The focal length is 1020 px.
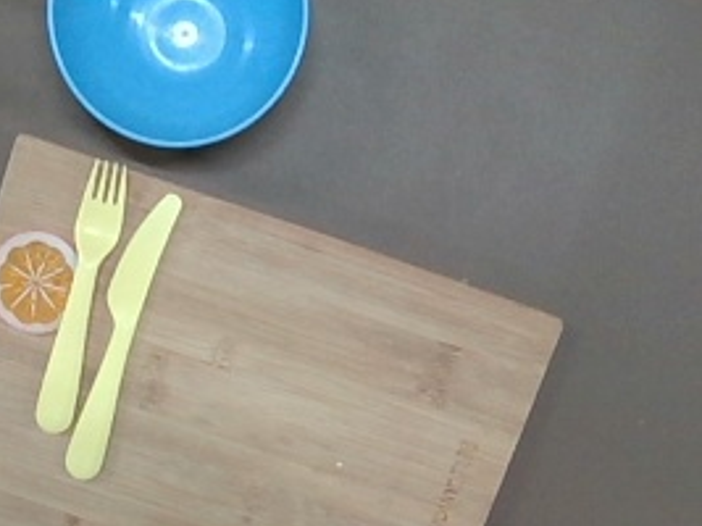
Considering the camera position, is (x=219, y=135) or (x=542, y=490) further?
(x=542, y=490)

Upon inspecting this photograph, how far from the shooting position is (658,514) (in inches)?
24.57

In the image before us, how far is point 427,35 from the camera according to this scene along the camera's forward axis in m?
0.605

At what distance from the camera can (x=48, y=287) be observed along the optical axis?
572 millimetres

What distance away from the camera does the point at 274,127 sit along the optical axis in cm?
59.8

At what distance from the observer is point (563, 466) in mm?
618

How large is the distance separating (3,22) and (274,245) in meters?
0.200

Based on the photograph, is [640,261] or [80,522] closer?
[80,522]

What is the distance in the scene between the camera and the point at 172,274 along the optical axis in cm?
58.1

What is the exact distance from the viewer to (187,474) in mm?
586

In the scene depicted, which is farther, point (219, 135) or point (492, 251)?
point (492, 251)

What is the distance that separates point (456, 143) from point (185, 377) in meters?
0.204

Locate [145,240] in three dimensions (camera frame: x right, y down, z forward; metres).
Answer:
(-0.117, -0.012, 0.577)

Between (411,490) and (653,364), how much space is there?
159mm

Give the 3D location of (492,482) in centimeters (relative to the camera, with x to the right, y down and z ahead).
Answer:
(8.3, 13.0, 60.3)

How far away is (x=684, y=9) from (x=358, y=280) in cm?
23.3

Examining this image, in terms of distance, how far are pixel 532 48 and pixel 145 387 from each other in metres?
0.290

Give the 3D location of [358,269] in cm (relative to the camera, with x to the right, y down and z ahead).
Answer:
(0.3, 0.5, 59.2)

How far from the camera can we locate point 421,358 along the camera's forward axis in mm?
597

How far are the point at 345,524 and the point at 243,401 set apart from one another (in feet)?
0.315

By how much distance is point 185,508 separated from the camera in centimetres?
58.7
